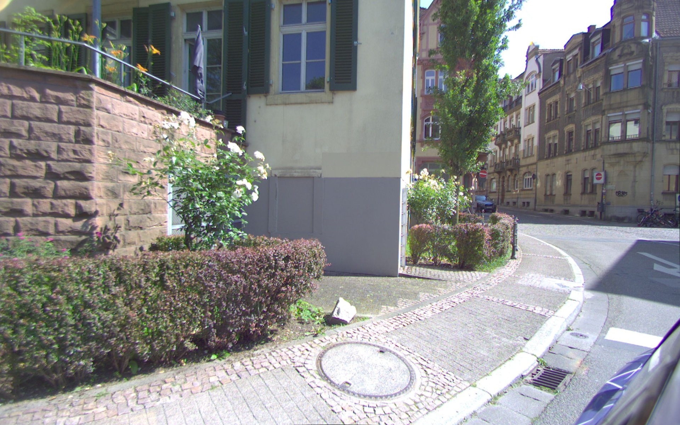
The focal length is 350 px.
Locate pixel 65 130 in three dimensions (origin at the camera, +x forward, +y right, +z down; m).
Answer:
(3.53, -2.71, -0.75)

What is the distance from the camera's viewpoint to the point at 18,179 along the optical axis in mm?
3390

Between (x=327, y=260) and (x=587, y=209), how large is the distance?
98.9 ft

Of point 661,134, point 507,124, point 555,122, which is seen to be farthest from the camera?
point 507,124

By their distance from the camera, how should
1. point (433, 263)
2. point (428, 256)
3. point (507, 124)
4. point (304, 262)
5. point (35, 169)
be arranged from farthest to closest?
point (507, 124) → point (428, 256) → point (433, 263) → point (304, 262) → point (35, 169)

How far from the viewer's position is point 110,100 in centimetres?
385

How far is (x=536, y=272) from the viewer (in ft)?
22.7

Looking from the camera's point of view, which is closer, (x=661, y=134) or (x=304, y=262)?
(x=304, y=262)

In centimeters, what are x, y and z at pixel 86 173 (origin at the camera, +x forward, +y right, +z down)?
(361, -255, -35)

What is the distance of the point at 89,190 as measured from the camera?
11.9 ft

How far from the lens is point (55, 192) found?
354cm

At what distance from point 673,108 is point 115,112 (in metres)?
32.5

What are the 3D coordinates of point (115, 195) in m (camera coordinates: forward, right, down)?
(3.88, -2.43, -0.13)

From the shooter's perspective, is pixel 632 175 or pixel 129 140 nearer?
pixel 129 140

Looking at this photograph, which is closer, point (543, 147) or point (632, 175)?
point (632, 175)

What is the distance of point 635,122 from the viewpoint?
2821cm

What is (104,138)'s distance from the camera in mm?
3775

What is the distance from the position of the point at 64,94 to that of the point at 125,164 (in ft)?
2.84

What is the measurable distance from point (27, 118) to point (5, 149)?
0.34 metres

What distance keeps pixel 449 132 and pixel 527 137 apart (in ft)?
106

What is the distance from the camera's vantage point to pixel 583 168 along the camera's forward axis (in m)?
28.8

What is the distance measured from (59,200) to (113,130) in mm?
882

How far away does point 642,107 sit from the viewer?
23494 millimetres
